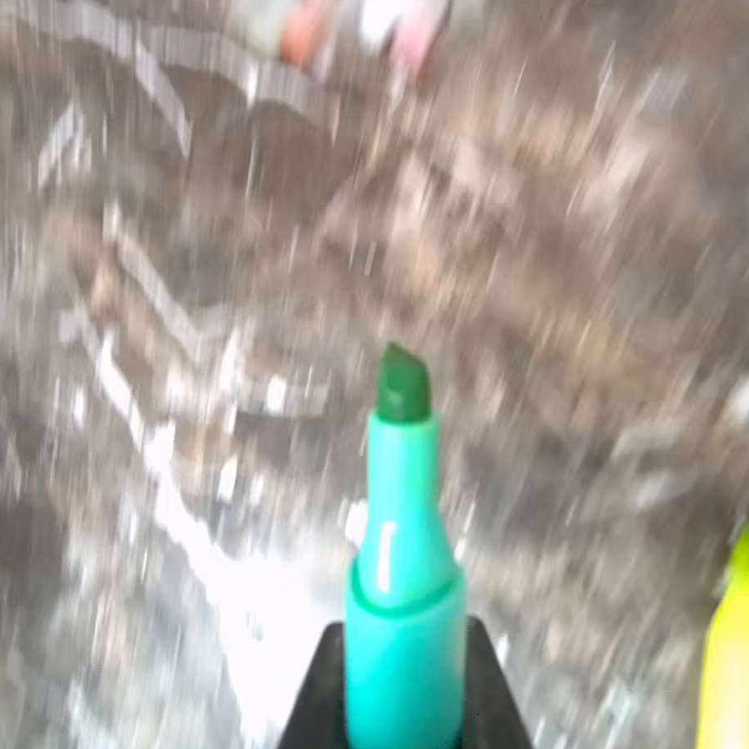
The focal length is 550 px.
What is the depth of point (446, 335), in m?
0.23
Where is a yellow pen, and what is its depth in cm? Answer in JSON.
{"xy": [738, 630], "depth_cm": 16.8}
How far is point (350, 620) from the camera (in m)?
0.07
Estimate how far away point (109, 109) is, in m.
0.32
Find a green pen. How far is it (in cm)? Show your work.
Position in the image: (403, 585)
Edge pixels: (347, 589), (465, 589)
Span in pixels = 465 - 347 = 118 px
Physical span ≈ 1.6 cm
Distance = focal length * physical span / span in pixels = 550 * 1.6 / 118 = 7.5 cm
